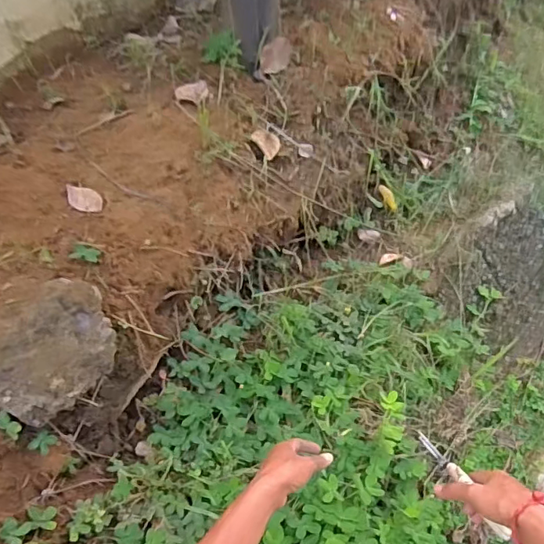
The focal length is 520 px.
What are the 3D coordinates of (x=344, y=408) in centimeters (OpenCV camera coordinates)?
(15.5, 28.8, 105.1)

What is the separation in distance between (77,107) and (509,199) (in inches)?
45.36

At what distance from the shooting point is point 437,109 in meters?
1.85

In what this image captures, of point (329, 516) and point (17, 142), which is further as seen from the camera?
point (17, 142)

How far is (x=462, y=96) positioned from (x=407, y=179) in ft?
1.75

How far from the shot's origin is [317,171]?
4.304 feet

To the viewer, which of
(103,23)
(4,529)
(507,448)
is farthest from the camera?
(103,23)

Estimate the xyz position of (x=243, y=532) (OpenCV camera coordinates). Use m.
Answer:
(-0.029, 0.254, 0.472)

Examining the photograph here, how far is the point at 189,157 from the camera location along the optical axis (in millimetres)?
1222

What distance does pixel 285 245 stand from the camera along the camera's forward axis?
4.158 feet

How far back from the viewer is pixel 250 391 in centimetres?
106.2

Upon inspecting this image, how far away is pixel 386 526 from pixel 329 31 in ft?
4.13

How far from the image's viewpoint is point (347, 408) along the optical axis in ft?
3.46

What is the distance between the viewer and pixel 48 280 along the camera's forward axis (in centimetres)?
96.0

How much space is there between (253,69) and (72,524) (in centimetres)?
112.4

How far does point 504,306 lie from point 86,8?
1.37 metres

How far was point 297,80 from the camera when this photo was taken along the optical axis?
1444 millimetres

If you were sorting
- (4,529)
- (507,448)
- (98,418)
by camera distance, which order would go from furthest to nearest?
(507,448), (98,418), (4,529)

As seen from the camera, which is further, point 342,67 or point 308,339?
point 342,67

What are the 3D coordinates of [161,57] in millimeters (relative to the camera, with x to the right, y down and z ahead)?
(-246, -483, 1445)

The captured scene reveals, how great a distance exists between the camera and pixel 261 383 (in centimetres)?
107.3

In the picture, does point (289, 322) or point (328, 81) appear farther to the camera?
point (328, 81)

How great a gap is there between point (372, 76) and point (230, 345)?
847 mm
